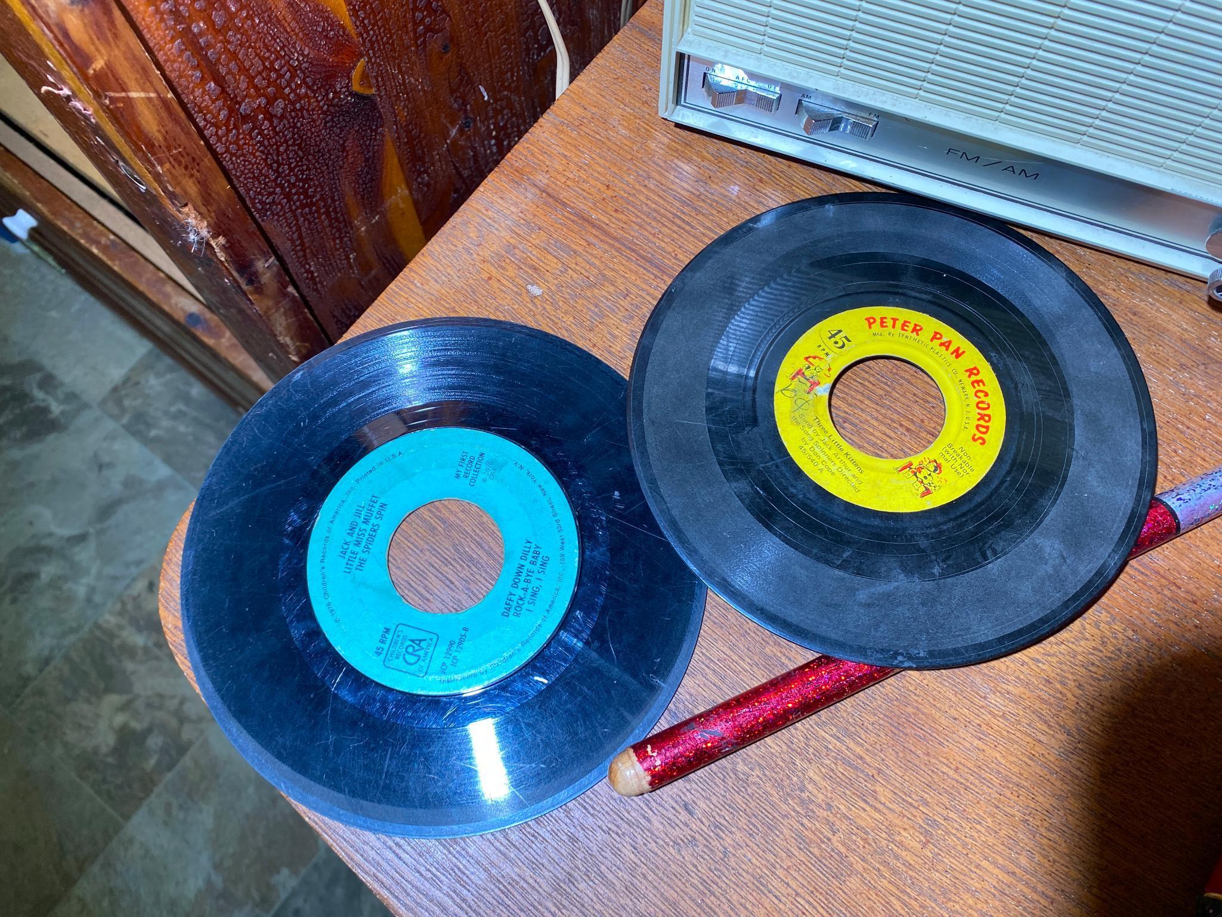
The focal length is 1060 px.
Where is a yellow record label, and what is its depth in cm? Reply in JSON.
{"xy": [876, 472], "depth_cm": 35.2}
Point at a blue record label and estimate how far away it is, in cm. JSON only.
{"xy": [411, 627], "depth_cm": 34.4}
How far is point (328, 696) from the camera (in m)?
0.339
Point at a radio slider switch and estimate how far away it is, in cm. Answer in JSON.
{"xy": [835, 121], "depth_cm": 36.8}
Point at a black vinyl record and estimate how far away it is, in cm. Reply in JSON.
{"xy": [397, 660], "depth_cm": 34.1}
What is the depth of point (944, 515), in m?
0.344
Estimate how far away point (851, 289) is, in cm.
37.0
